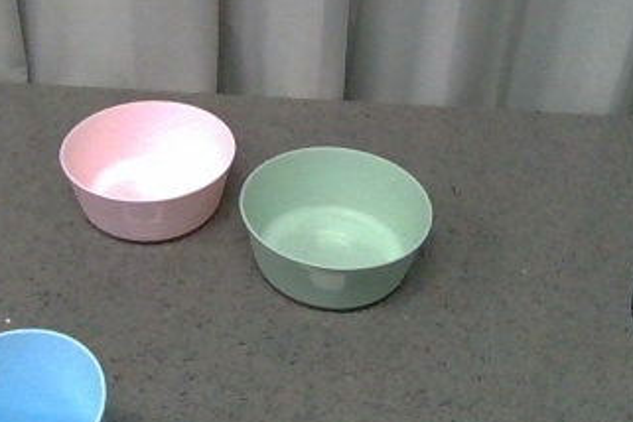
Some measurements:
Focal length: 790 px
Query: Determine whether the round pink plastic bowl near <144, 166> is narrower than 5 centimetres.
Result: No.
